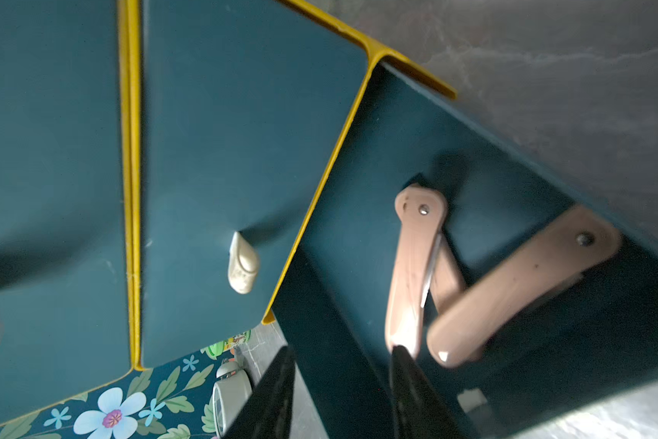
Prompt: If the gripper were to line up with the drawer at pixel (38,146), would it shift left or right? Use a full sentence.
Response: Compared with the jaws, the drawer at pixel (38,146) is off to the left.

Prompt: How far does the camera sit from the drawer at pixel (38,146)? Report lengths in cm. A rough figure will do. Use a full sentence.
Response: From the lens, the drawer at pixel (38,146) is about 6 centimeters away.

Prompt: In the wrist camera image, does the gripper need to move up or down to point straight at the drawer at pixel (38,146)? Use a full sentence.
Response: To face the drawer at pixel (38,146) head-on, the arm should shift in its camera frame up.

